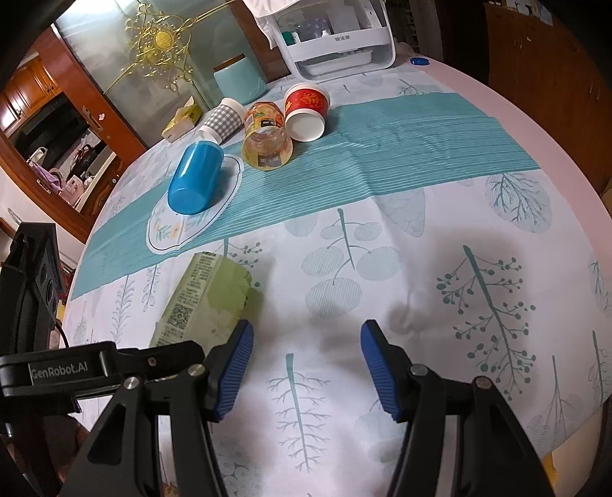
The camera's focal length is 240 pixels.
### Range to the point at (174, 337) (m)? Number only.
0.133

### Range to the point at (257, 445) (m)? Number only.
0.139

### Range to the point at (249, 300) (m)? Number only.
0.204

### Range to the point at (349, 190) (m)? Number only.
0.229

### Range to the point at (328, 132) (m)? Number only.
0.296

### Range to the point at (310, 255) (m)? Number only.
0.207

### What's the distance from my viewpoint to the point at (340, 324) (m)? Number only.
0.169

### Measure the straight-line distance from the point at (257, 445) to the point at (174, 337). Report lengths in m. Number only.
0.105

